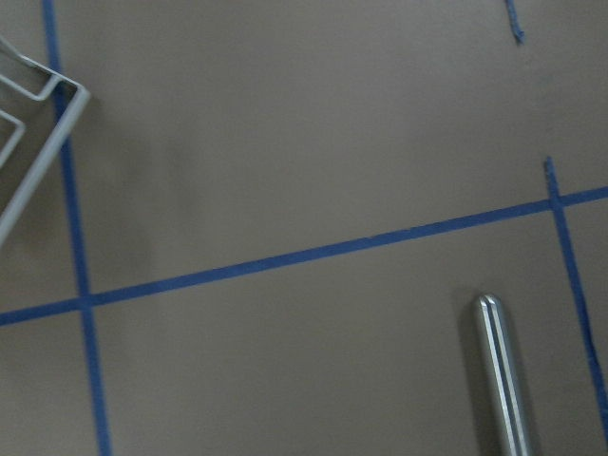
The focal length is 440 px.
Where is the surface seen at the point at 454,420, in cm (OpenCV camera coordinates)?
(12.3, 15.5, 36.0)

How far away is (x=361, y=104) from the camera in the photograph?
383 mm

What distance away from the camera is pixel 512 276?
0.375 metres

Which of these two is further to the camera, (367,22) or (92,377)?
(367,22)

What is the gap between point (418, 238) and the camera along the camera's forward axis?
1.226 ft

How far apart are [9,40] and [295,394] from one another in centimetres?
38.2

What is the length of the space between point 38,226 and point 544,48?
463mm

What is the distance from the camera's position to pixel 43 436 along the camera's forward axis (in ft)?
1.126

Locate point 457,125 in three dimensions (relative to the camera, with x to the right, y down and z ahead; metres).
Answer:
(0.133, -0.091, 0.385)

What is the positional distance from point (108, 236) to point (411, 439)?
0.297 m

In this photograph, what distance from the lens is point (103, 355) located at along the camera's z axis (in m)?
0.352

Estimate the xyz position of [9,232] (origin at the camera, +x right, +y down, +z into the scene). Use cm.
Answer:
(-24.0, 0.1, 35.8)

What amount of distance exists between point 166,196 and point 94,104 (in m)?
0.100

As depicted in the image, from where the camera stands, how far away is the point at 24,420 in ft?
1.128

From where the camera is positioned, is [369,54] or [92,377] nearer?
[92,377]

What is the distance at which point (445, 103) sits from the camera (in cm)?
38.7

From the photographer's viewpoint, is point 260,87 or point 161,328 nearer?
point 161,328

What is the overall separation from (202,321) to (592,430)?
335 millimetres

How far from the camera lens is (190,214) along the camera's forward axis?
36.6cm

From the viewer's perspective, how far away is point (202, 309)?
1.179 feet

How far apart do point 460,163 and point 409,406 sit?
0.208 metres
